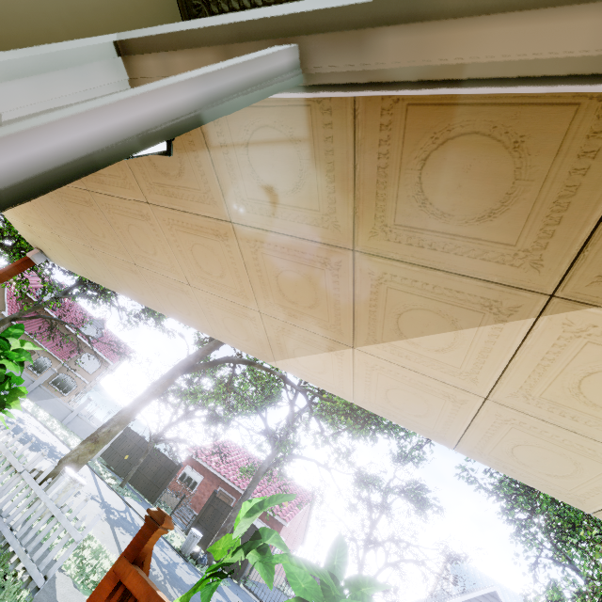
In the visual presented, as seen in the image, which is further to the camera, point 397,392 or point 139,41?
point 397,392

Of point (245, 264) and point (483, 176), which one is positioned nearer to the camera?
point (483, 176)

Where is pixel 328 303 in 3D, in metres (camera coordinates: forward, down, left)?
(2.32, 0.02, -0.21)

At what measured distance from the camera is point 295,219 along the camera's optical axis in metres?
1.93

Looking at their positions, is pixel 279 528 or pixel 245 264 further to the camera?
pixel 279 528

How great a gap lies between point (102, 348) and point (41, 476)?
117 ft

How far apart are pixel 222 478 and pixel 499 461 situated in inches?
1029

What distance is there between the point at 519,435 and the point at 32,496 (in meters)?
7.34

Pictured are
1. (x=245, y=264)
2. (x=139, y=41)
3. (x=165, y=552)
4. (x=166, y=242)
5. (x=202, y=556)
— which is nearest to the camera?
(x=139, y=41)

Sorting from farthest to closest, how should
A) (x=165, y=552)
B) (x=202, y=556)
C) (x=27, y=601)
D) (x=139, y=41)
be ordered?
1. (x=202, y=556)
2. (x=165, y=552)
3. (x=27, y=601)
4. (x=139, y=41)

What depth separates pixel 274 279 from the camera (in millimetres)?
2492

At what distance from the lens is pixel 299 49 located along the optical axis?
0.54m

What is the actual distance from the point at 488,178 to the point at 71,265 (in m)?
6.58

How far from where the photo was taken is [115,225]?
3.39 meters

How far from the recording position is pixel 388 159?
1393mm

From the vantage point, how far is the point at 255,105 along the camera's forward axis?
61.4 inches

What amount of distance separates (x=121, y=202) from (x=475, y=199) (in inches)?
121

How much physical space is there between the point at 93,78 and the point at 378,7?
2.22 ft

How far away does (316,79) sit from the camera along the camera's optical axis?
0.55 meters

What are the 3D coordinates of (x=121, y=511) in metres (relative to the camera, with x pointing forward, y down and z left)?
(13.07, 9.13, 7.78)

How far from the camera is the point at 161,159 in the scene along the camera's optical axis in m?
2.23

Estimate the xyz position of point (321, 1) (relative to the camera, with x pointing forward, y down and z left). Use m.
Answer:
(0.52, -0.51, -0.03)

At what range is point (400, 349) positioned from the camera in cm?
224
